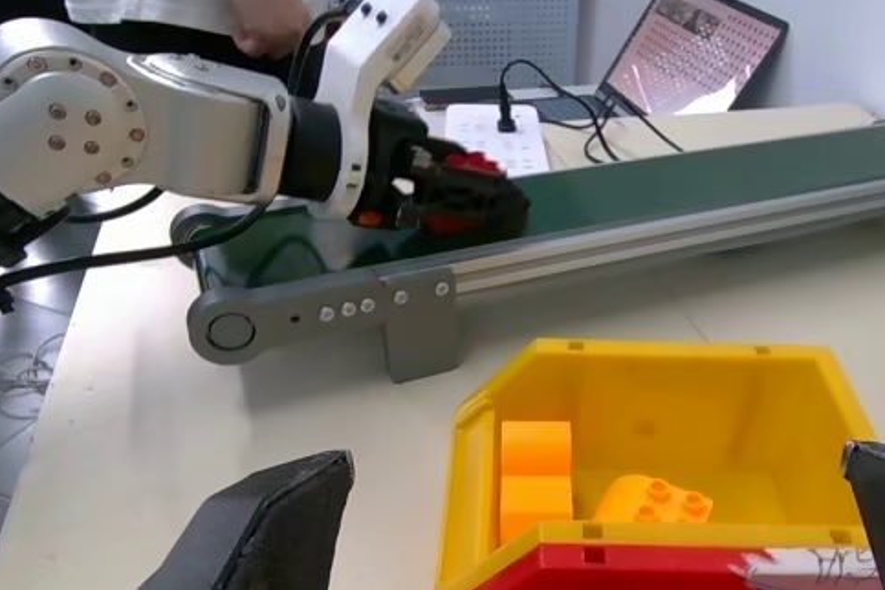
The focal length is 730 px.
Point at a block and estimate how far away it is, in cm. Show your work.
Location: (530, 497)
Edges: (500, 510), (571, 508)
Size in pixels = √((571 − 500)² + (510 − 508)²) = 71 px
Actual size ≈ 3.0 cm
Distance = focal length × actual size / size in pixels = 730 × 3.0 / 71 = 30.8 cm
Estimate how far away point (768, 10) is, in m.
1.051
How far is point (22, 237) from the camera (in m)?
0.303
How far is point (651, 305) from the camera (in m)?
0.504
